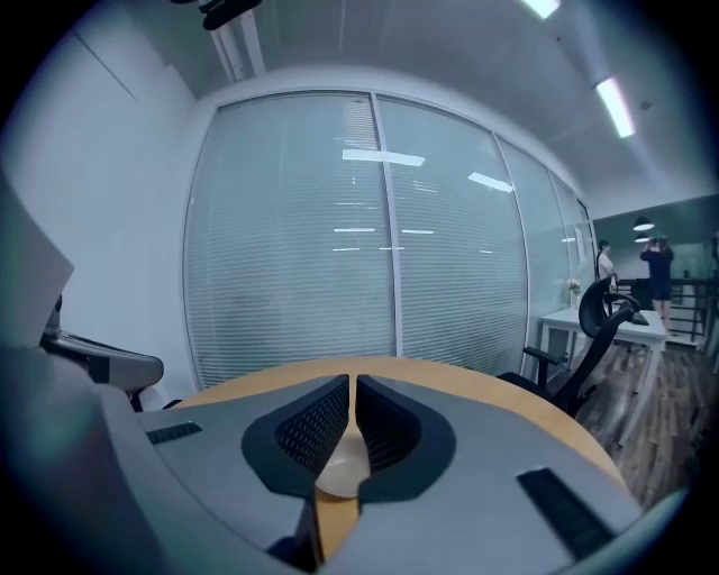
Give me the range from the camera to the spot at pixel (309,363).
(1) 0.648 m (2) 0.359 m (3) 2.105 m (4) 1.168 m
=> (1)
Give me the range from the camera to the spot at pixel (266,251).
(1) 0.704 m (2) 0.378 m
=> (1)
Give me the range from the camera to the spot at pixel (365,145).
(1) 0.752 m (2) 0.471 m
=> (1)
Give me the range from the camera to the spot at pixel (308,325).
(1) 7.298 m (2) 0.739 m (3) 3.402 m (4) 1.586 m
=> (2)
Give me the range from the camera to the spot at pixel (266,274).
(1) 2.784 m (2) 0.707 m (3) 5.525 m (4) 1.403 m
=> (2)
